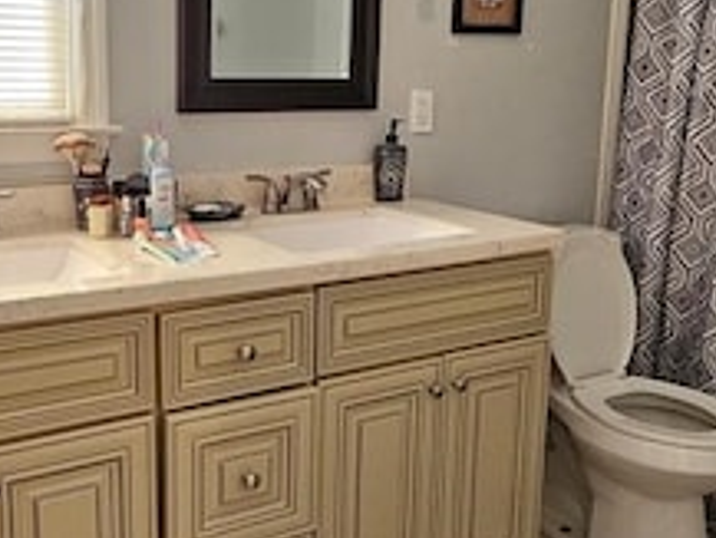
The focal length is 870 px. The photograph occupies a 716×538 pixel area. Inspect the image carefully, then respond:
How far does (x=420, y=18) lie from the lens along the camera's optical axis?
221cm

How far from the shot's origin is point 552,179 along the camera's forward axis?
8.49 feet

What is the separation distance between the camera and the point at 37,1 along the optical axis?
1.72 meters

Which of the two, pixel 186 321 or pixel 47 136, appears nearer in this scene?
pixel 186 321

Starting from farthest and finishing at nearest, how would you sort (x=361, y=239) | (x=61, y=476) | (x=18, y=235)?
(x=361, y=239)
(x=18, y=235)
(x=61, y=476)

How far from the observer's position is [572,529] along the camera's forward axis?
2.49 m

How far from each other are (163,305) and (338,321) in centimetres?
36

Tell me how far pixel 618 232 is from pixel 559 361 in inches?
19.9

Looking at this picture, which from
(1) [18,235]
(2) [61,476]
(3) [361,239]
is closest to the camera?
(2) [61,476]

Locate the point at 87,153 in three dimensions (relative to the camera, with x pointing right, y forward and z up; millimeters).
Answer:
(-561, 1735, 240)

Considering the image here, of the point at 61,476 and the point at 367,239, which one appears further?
the point at 367,239

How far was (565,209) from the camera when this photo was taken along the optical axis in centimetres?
265

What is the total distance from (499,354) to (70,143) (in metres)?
1.00

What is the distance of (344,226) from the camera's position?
2.07m

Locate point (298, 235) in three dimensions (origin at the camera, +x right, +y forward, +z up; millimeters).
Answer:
(-143, 1977, 79)

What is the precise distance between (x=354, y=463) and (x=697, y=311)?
126 cm

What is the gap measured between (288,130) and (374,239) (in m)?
0.33

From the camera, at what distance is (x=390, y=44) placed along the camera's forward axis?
7.15 feet

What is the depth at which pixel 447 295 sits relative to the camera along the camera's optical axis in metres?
1.79

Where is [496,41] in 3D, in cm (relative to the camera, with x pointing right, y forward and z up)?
(37, 237, 62)

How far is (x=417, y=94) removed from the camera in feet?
7.40

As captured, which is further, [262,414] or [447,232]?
[447,232]

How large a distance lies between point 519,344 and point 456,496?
35 cm
